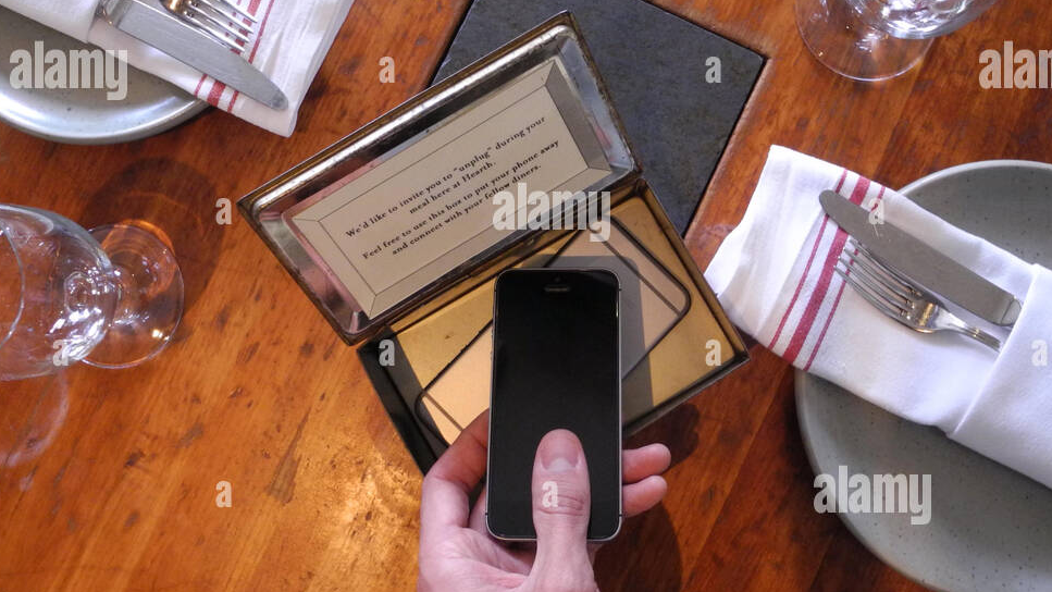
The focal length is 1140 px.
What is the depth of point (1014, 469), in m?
0.605
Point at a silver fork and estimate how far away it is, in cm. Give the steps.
Pixel: (901, 296)
Edge pixels: (838, 259), (995, 349)
Apparent size = √((995 - 838)² + (349 - 259)²) = 181 px
Real size ≈ 9.4 cm
Depth = focal length · real size / apparent size = 1140 · 9.4 / 181 = 59.2 cm
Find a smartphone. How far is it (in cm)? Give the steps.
Pixel: (553, 392)
Edge pixels: (533, 539), (561, 270)
Apparent size = √((561 - 533)² + (539 - 270)²) = 270 px
Real size ≈ 13.4 cm
Depth = focal length · real size / apparent size = 1140 · 13.4 / 270 = 56.6 cm
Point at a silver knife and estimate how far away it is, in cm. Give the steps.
Pixel: (923, 263)
Edge pixels: (818, 198), (1016, 320)
Apparent size = √((1016 - 818)² + (320 - 198)²) = 233 px
Real size ≈ 12.0 cm
Depth = focal length · real size / apparent size = 1140 · 12.0 / 233 = 58.7 cm
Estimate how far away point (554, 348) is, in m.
0.570
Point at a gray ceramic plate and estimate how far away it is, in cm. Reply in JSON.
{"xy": [991, 496], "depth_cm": 60.8}
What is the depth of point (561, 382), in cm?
56.8
